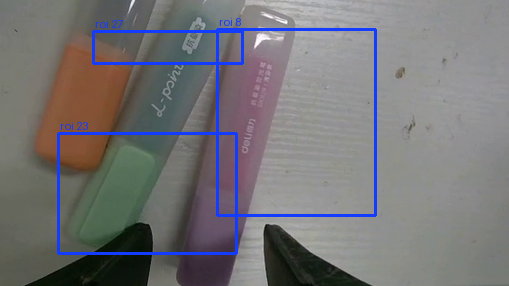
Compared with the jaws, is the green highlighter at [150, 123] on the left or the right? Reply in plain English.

Hmm, left.

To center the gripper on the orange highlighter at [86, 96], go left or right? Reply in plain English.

Easy: left.

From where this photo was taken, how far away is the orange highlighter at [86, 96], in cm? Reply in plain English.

The camera is 12.5 cm from the orange highlighter at [86, 96].

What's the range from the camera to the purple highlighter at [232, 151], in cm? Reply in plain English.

I'd estimate 14.5 cm.

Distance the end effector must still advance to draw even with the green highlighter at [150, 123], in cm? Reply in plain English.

2.4 cm.

